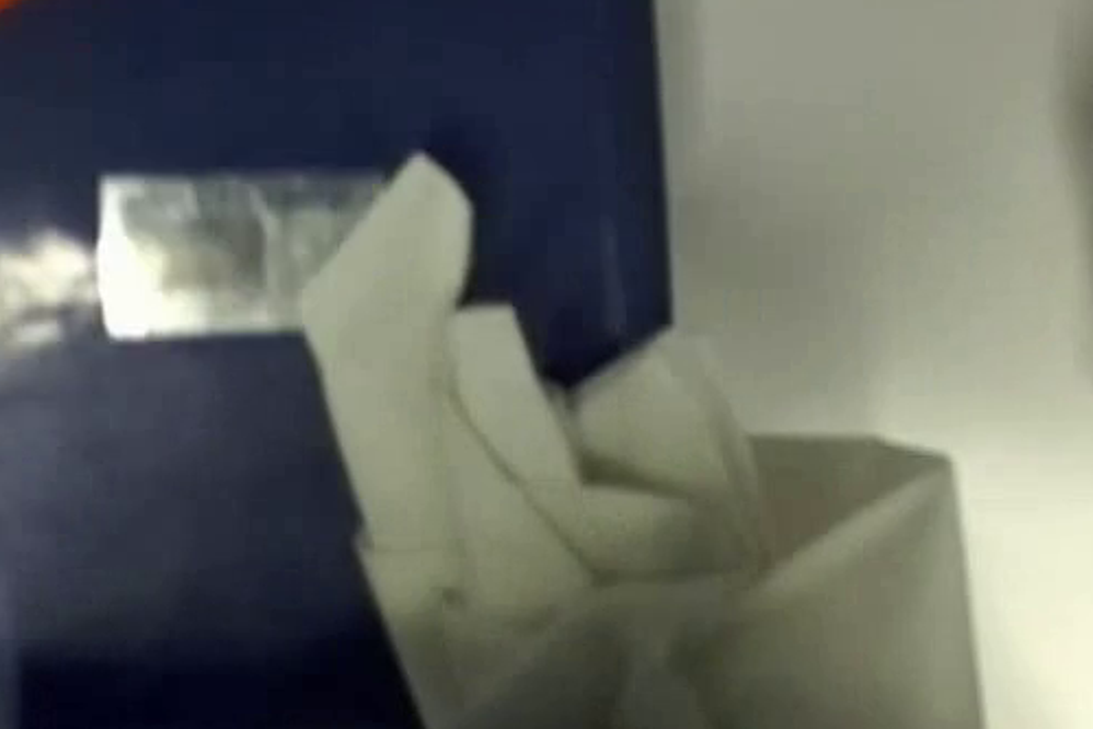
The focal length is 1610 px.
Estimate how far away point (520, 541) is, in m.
0.143
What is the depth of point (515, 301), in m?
0.144
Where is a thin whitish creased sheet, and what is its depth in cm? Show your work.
Position in the image: (666, 587)
Edge pixels: (410, 688), (961, 551)
Span in pixels = √((961 − 410)² + (688 − 551)²) = 568 px
True span ≈ 4.9 cm
Distance from the camera = focal length × true span / span in pixels = 1610 × 4.9 / 568 = 13.9 cm
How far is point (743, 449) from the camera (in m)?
0.142
